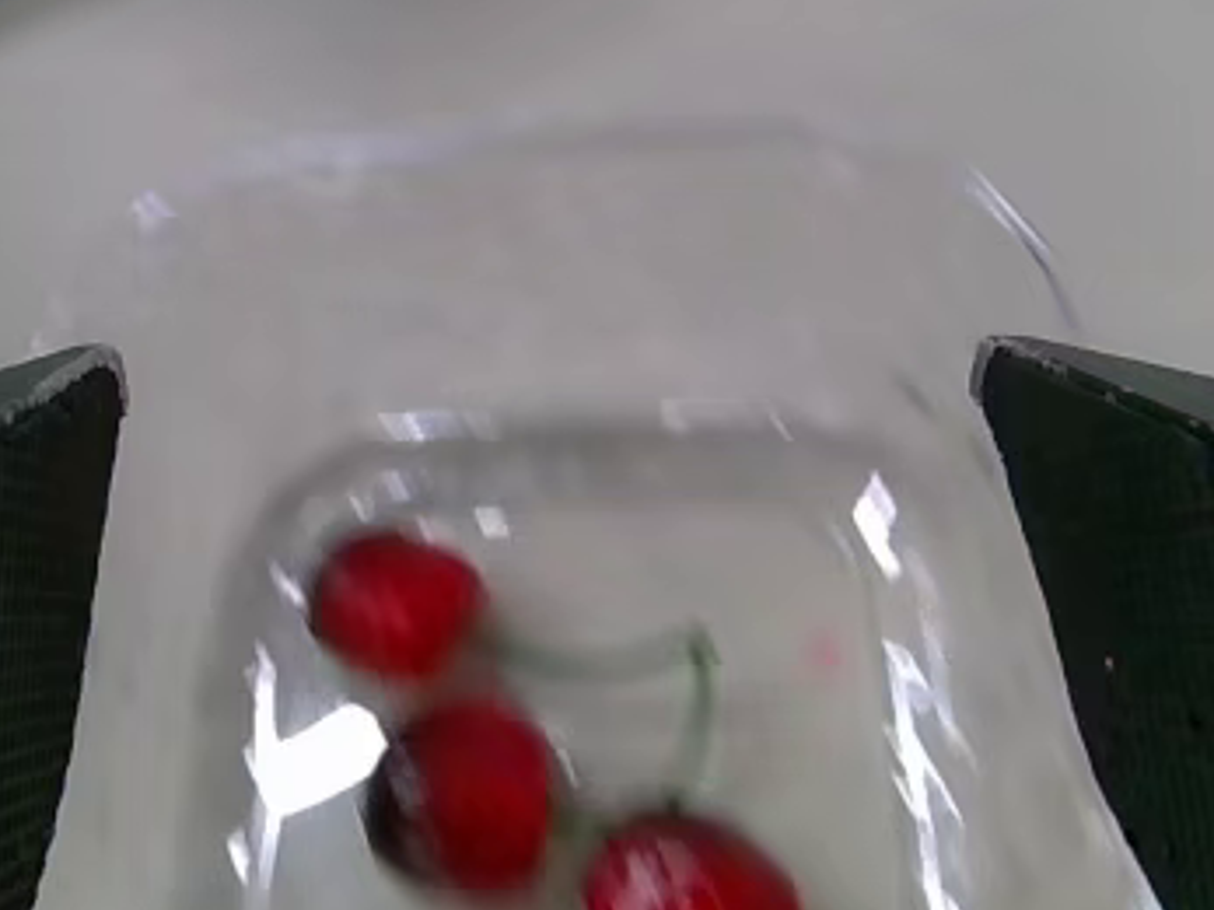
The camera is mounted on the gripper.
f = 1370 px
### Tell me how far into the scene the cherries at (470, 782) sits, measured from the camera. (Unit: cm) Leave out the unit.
20.1

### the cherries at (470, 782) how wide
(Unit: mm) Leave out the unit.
24

